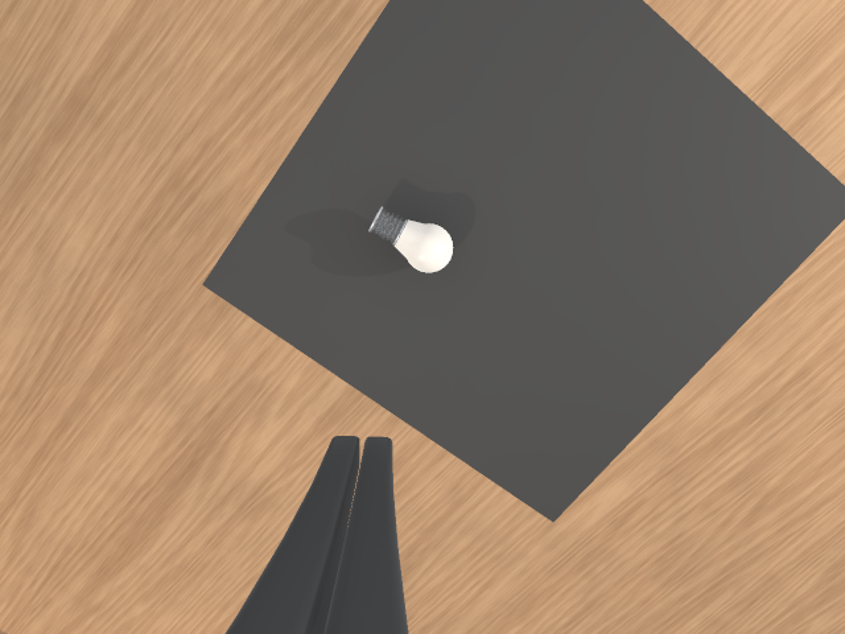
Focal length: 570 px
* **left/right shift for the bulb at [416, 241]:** 7mm to the right
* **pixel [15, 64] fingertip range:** 340mm
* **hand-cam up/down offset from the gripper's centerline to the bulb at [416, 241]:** 3mm up
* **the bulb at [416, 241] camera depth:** 318mm
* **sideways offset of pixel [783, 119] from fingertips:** 214mm to the right
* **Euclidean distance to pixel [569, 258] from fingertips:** 266mm
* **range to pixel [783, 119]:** 323mm
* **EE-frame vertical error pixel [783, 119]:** 68mm up
